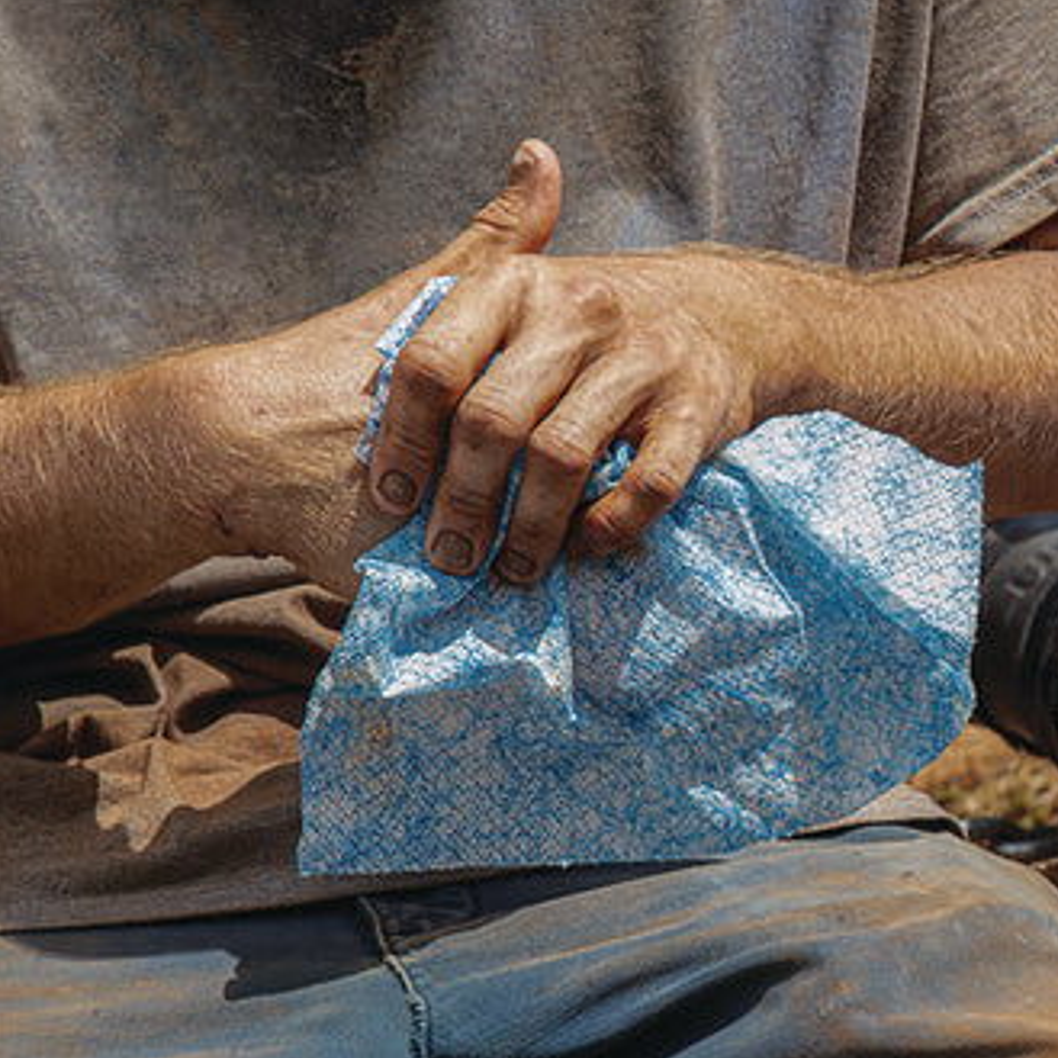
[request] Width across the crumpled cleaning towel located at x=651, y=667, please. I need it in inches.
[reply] I'd say 8.3 in.
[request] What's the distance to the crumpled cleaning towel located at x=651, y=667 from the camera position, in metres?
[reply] Depth: 0.872 m.
